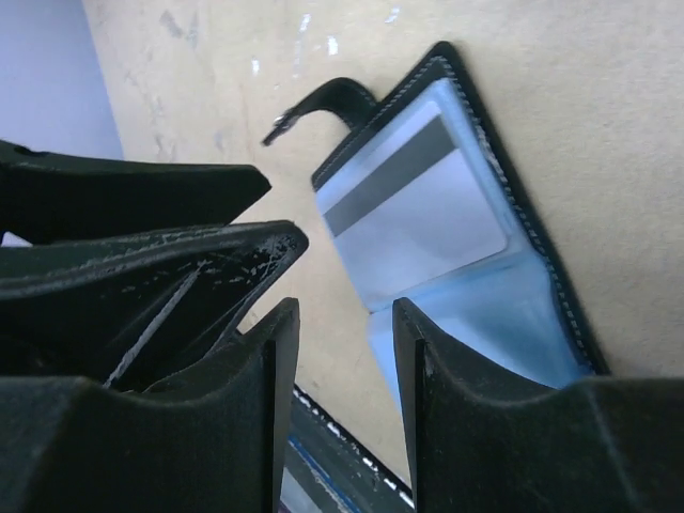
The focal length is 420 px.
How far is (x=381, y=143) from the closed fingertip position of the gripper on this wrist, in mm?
63

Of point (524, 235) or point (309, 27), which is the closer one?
point (524, 235)

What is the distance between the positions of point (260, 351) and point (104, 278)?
49 mm

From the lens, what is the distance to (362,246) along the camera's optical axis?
0.621 feet

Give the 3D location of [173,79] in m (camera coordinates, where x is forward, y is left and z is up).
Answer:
(0.334, 0.141, 0.147)

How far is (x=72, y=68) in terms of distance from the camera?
52.2cm

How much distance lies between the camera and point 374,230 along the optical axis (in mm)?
178

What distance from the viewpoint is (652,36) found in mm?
93

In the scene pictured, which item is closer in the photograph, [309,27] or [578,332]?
[578,332]

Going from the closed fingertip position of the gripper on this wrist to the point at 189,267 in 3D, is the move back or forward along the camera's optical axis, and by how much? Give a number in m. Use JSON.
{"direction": "back", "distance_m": 0.028}

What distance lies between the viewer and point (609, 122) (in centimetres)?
10.5

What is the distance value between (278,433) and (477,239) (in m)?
0.086

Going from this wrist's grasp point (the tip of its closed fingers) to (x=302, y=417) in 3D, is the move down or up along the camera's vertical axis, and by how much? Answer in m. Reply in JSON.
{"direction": "down", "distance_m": 0.106}

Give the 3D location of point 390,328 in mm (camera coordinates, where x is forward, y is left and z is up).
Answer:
(182, -18, -29)

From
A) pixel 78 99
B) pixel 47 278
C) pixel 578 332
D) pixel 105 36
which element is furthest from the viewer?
pixel 78 99

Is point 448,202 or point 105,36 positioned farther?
point 105,36

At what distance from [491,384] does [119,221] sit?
0.140 m

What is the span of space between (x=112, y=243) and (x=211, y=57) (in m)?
0.205

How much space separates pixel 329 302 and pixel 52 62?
0.516 meters

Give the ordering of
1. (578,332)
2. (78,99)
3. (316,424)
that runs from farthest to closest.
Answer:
(78,99)
(316,424)
(578,332)

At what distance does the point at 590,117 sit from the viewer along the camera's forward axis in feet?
0.355

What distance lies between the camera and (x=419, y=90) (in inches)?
5.54

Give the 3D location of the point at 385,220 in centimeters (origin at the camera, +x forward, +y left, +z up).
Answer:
(17.2, -1.5, 1.7)

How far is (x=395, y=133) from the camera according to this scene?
6.00 inches

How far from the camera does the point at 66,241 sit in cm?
14.9

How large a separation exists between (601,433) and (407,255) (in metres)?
0.136

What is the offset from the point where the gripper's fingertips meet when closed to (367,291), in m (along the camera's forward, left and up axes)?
(0.047, -0.010, 0.002)
